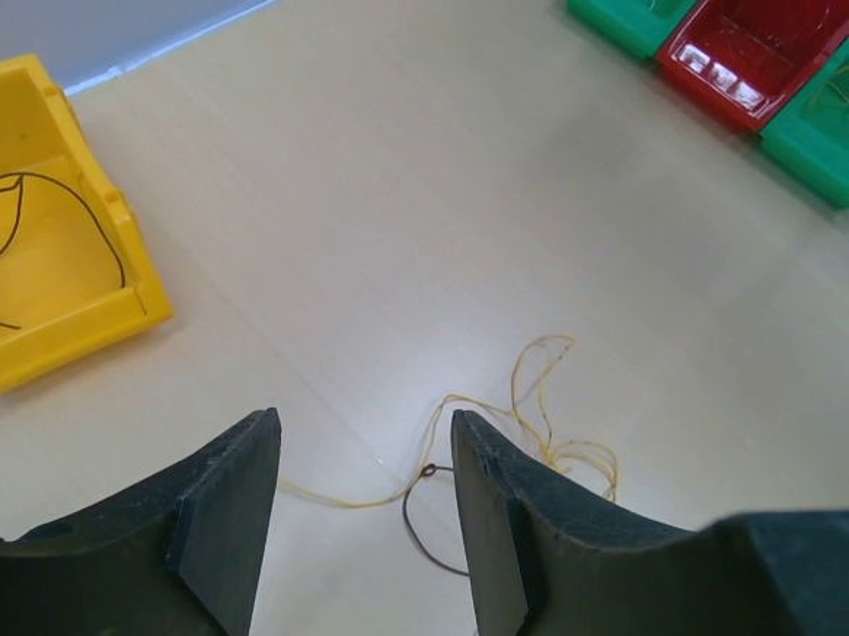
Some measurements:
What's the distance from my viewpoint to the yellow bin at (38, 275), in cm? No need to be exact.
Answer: 37 cm
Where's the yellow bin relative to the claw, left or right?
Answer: left
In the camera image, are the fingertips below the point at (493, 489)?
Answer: no
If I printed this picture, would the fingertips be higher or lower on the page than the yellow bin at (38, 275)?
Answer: lower
